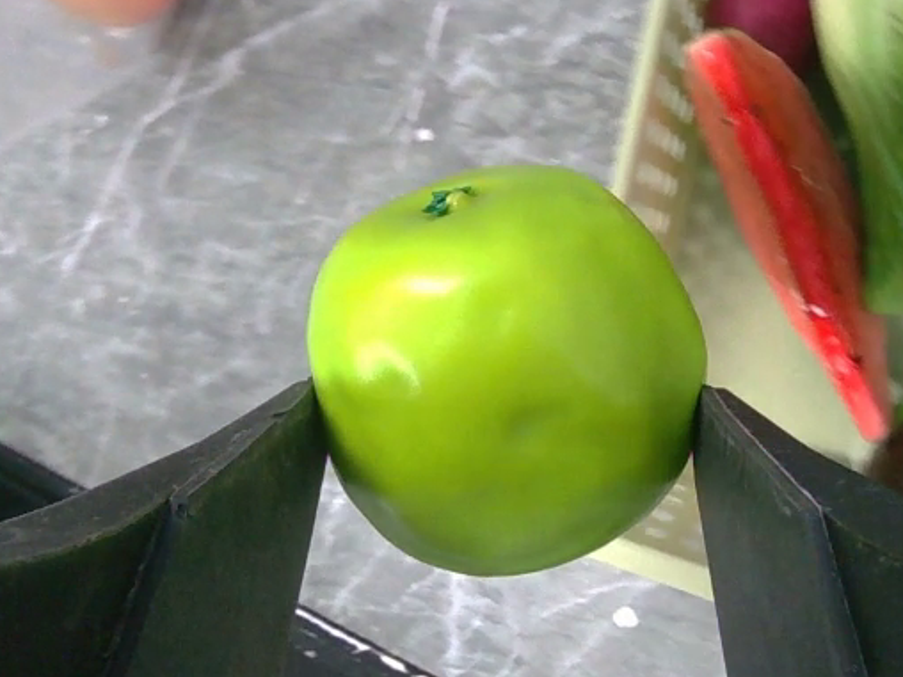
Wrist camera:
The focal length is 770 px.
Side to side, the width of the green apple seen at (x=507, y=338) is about 0.067 metres.
